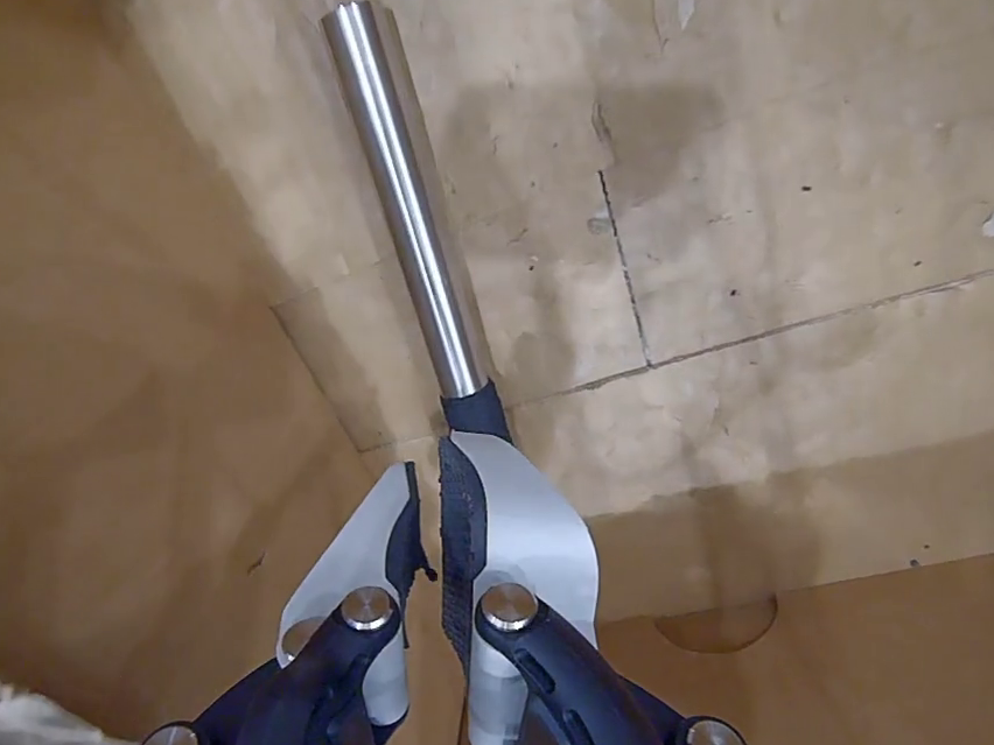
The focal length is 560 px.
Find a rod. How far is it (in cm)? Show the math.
Location: (403, 192)
Edges: (351, 2), (474, 394)
Apparent span = sqrt((474 - 351)^2 + (394 - 2)^2) = 411 px
True span: about 10.4 cm
Distance = focal length * true span / apparent span = 560 * 10.4 / 411 = 14.2 cm
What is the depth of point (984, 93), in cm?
12.5
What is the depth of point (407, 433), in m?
0.21
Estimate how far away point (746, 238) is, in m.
0.15
